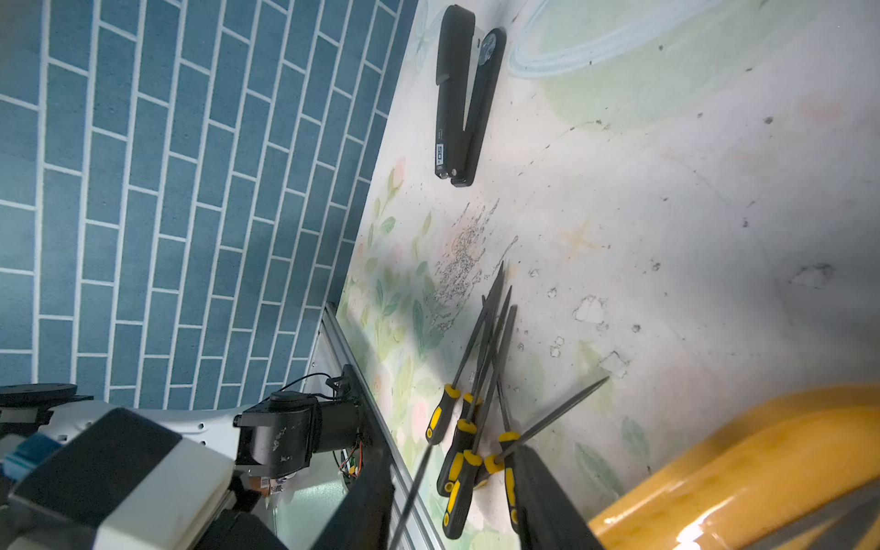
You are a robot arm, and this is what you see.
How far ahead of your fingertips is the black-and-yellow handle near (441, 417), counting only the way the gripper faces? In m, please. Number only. 0.150
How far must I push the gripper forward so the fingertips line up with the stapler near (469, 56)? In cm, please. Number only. 30.4
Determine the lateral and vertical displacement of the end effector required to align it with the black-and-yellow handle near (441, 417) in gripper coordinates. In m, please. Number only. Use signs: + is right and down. [-0.002, 0.152]
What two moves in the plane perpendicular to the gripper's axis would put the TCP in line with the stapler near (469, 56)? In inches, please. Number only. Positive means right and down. [0.9, -5.5]
